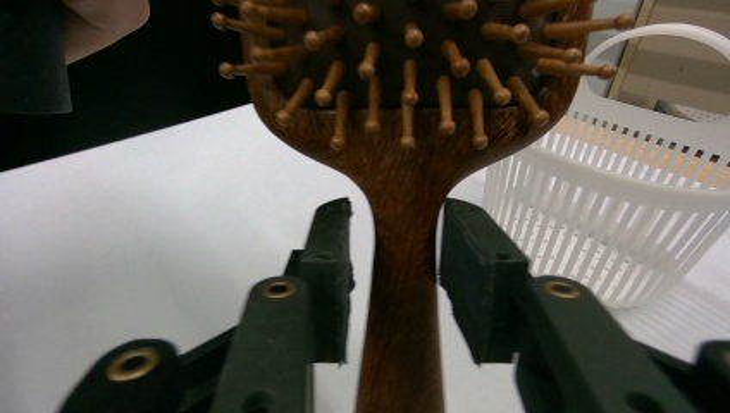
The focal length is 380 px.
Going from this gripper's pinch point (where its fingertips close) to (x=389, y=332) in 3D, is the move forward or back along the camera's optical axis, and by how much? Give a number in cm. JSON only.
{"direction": "back", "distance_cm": 2.7}

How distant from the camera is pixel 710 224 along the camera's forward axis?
0.600ft

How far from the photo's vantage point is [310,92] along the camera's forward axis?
0.272ft

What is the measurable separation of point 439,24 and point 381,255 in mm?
52

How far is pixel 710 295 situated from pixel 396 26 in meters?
0.279

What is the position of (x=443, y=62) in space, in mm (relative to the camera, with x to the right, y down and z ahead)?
(17, -31, 81)

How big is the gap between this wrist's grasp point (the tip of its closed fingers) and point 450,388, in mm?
125

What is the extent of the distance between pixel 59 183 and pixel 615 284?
1.523ft

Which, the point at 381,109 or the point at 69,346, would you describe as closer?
the point at 381,109

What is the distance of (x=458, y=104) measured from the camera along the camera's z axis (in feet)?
0.273

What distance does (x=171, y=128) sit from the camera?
44.5 cm

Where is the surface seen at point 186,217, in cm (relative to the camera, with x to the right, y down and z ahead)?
(-14.7, 1.0, 31.0)

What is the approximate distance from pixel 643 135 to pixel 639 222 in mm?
85

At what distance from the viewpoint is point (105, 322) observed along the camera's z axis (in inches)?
9.02

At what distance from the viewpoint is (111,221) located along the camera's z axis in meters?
0.308

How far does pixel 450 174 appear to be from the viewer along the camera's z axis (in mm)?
86

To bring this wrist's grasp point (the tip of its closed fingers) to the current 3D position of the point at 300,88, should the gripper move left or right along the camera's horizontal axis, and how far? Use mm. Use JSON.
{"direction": "left", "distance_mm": 23}

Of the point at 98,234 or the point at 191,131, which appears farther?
the point at 191,131

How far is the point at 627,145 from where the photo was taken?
0.243 m

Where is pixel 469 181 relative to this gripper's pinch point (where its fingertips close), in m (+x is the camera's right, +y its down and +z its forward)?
(0.086, -0.029, 0.226)

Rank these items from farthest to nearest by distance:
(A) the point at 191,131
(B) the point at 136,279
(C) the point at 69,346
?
(A) the point at 191,131
(B) the point at 136,279
(C) the point at 69,346

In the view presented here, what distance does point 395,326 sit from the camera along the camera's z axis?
0.282ft

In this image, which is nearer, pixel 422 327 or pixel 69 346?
pixel 422 327

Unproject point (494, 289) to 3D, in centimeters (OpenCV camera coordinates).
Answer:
(2.5, 1.6, 7.1)

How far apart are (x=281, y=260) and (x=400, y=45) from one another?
0.699 feet

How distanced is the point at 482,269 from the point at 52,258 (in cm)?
32.4

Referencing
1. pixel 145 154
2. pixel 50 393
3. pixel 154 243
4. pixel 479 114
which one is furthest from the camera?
pixel 145 154
